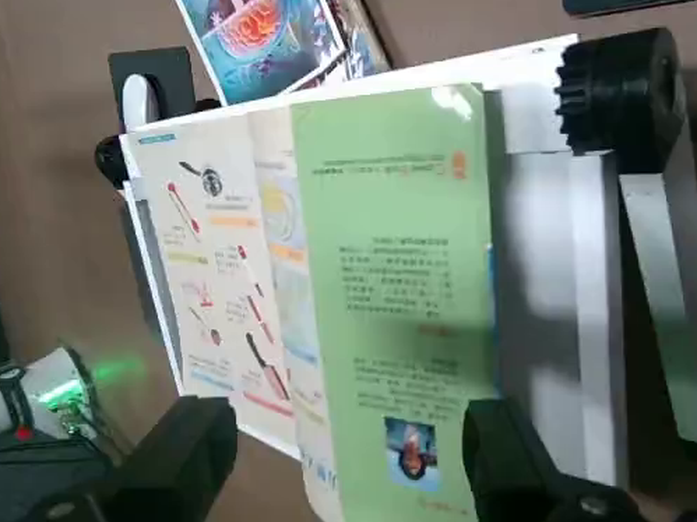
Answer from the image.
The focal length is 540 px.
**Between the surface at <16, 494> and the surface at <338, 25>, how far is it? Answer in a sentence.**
My estimate is 50.1in.

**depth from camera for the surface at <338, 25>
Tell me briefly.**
16.3in or so.

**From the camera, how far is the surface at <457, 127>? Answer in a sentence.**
Its depth is about 7.9in.

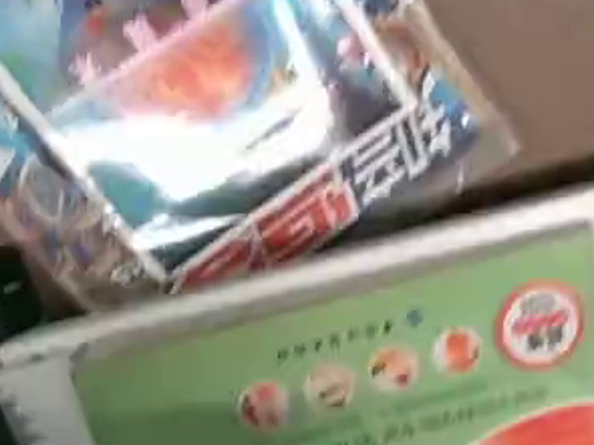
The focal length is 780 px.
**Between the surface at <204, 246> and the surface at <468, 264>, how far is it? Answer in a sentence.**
My estimate is 5.5in.

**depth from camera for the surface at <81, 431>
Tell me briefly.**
10.4in or so.

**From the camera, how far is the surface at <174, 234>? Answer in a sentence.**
Its depth is about 13.6in.

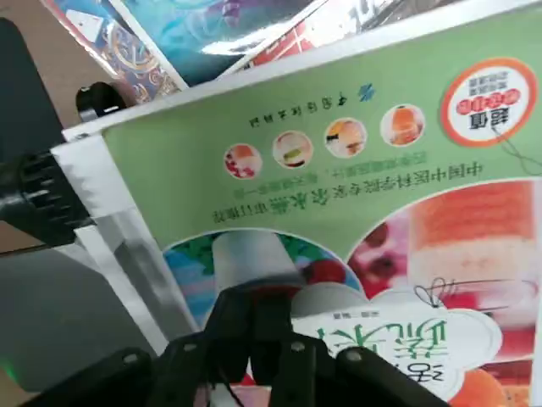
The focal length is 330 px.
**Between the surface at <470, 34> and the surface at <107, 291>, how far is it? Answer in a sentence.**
My estimate is 14.7in.

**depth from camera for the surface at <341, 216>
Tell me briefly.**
5.7in or so.

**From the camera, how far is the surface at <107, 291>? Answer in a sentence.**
Its depth is about 13.8in.

